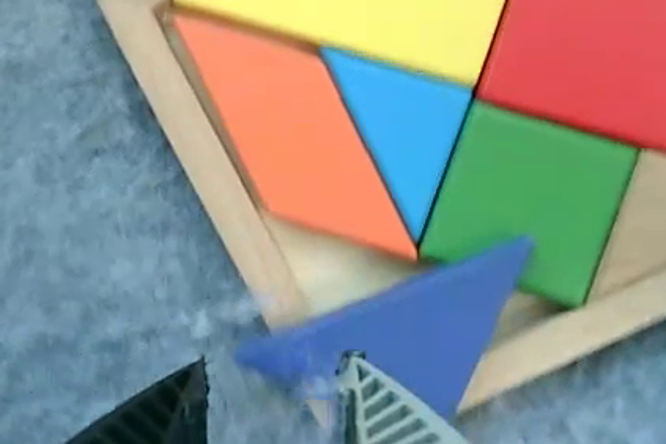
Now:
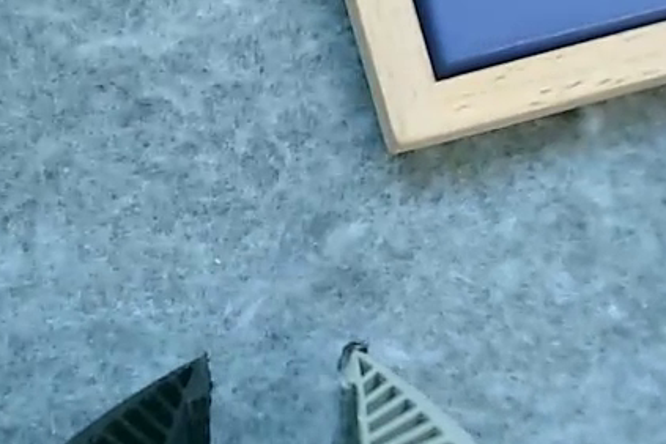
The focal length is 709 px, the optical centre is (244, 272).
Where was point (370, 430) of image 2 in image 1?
on the gripper
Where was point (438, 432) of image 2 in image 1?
on the gripper
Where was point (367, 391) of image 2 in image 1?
on the gripper
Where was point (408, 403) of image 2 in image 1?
on the gripper
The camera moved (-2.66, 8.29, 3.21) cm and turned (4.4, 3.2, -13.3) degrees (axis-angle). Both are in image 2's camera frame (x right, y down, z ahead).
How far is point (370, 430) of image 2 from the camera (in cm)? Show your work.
Same point in image 1: it moves with the camera, so can't triangulate
Depth by eye ≈ 10.7 cm
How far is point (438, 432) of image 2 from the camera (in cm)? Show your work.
Same point in image 1: it moves with the camera, so can't triangulate
Depth by eye ≈ 10.4 cm
